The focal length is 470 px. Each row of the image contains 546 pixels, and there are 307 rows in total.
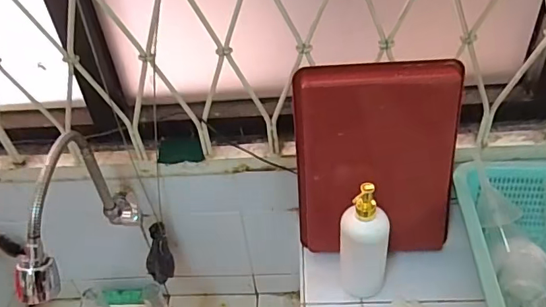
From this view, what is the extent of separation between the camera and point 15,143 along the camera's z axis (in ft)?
2.606

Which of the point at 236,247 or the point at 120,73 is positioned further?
the point at 236,247

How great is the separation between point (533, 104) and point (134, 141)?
892 mm

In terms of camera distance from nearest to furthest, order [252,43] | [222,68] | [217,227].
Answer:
1. [222,68]
2. [252,43]
3. [217,227]

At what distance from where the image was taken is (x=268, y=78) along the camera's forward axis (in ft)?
3.028

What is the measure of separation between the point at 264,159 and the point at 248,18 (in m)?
0.276

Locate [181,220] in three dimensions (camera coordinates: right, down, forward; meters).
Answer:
(-0.195, 0.142, 0.992)

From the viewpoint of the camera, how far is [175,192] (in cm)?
94.0

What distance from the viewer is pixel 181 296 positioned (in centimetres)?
107.4

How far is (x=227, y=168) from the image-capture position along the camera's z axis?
801mm

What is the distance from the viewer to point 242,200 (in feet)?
3.058

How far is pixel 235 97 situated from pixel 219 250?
0.429m

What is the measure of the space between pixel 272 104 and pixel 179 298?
0.573m

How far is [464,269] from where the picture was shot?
2.418 feet

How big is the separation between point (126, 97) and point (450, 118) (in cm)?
55.0

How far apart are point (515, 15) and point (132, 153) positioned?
2.220 feet

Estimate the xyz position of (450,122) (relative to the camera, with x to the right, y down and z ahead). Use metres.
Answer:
(0.256, -0.044, 0.673)

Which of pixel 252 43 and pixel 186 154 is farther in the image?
pixel 252 43

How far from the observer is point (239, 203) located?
93.4 centimetres

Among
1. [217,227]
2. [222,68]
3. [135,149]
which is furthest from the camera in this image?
[217,227]

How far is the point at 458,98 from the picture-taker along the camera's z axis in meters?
0.651

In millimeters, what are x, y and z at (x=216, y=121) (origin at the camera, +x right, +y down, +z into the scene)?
(-99, -56, 820)

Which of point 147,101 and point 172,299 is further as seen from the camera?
point 172,299
